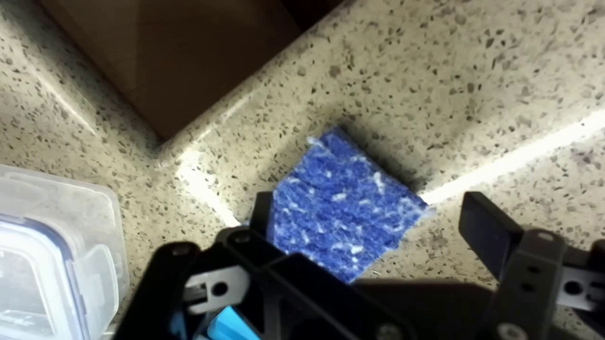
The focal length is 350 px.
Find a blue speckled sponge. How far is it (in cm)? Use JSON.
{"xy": [347, 210], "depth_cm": 18.0}
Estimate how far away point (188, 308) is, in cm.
9.7
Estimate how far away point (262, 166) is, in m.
0.200
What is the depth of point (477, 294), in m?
0.093
